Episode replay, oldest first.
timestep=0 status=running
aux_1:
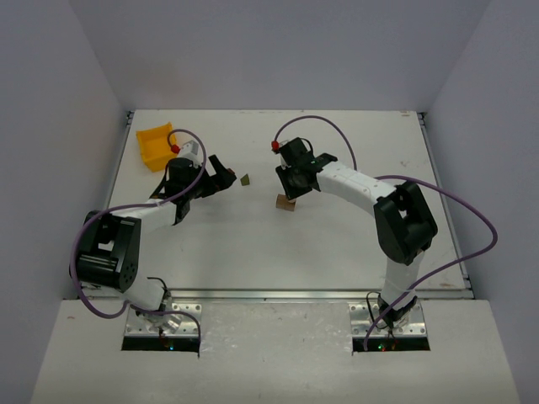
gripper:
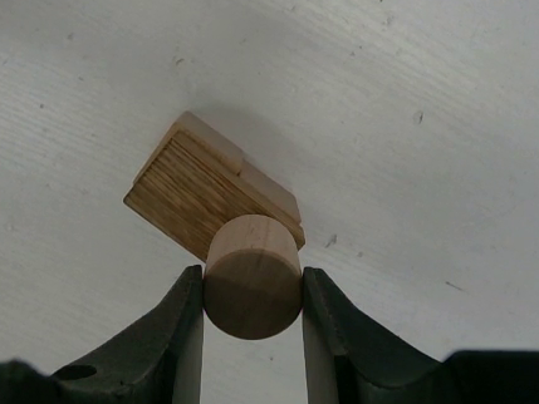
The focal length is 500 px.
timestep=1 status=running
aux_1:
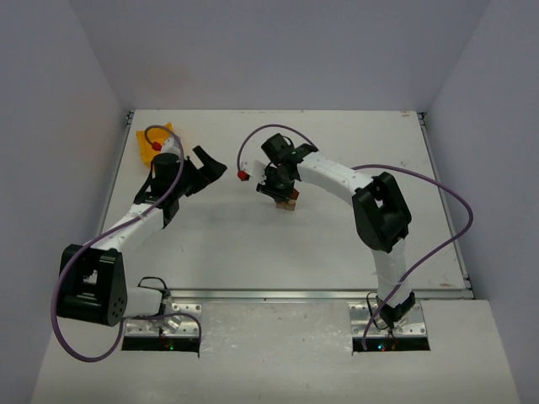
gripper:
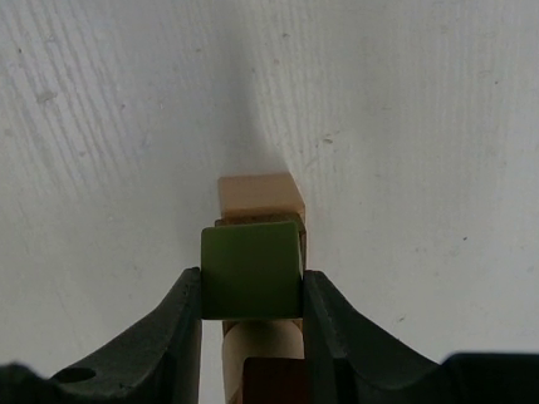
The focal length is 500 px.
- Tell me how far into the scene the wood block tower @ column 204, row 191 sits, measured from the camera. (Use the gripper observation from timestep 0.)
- approximately 16.8 cm
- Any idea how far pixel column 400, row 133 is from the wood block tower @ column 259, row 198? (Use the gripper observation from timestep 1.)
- approximately 6.3 cm
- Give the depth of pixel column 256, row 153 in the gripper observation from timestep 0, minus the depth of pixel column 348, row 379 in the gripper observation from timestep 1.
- 13.8 cm
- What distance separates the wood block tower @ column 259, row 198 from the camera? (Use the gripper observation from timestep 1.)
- approximately 18.0 cm
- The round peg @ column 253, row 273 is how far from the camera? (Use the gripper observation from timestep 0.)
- approximately 13.5 cm
